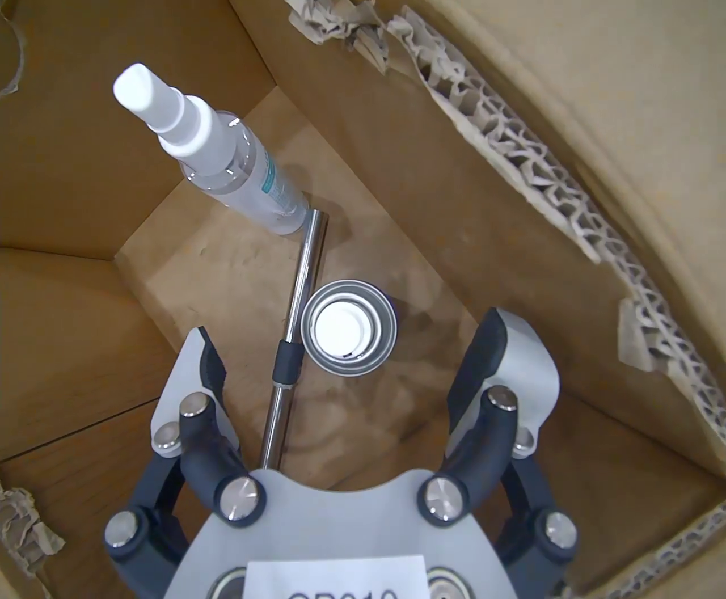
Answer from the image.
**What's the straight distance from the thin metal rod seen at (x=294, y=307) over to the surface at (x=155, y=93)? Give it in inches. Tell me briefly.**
roughly 5.8 inches

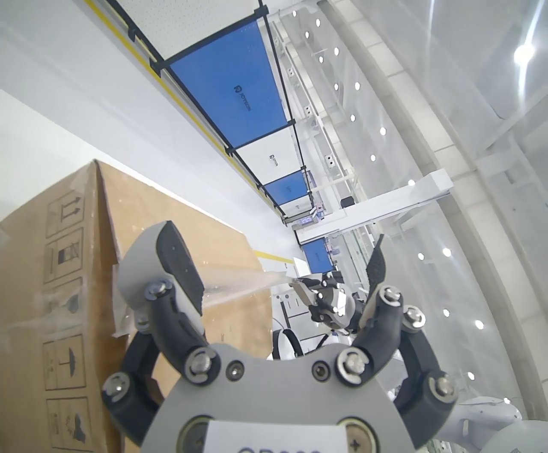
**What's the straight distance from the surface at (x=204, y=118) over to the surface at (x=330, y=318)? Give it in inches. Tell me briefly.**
roughly 116.9 inches

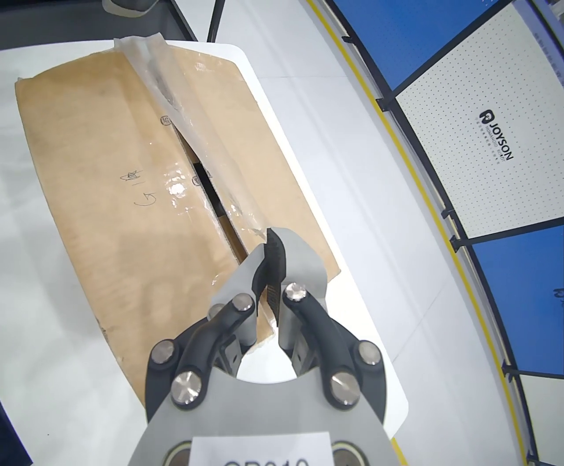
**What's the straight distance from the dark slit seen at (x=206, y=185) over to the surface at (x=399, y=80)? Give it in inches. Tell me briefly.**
roughly 93.7 inches

